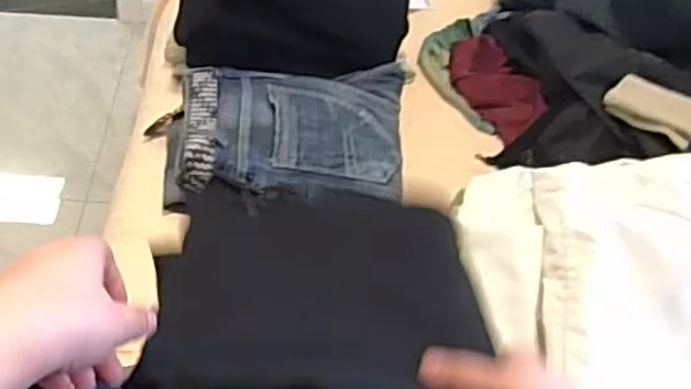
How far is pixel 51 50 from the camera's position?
192.1 cm

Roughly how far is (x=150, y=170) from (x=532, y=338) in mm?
565

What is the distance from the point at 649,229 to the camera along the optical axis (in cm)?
70.4

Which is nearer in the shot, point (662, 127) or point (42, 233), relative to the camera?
point (662, 127)

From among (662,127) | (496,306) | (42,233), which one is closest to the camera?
(496,306)

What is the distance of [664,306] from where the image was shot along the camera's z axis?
2.260 ft

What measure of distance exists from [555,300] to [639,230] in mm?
119

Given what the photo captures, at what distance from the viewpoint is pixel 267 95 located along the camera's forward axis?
39.27 inches

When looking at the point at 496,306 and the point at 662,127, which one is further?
the point at 662,127

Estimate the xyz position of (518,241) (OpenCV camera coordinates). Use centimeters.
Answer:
(15.2, 4.6, 68.7)

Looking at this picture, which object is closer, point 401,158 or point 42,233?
point 401,158

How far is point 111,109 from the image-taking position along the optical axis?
5.892ft

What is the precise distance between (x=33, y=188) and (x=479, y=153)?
37.86 inches

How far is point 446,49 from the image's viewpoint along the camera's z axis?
4.114 ft

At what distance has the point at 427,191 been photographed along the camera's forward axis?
970mm

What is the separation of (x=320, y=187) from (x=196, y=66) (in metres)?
0.315

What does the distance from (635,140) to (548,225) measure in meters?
0.403

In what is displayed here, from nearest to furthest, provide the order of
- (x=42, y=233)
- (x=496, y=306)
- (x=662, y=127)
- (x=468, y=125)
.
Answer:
(x=496, y=306), (x=662, y=127), (x=468, y=125), (x=42, y=233)

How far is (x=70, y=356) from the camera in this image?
0.302 meters

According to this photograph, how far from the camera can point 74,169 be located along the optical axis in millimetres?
1606

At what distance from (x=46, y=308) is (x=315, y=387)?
0.626 ft

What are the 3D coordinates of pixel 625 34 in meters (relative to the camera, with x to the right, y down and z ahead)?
(0.387, -0.223, 1.127)

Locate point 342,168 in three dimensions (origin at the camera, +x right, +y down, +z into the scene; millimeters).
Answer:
(-10, -32, 932)
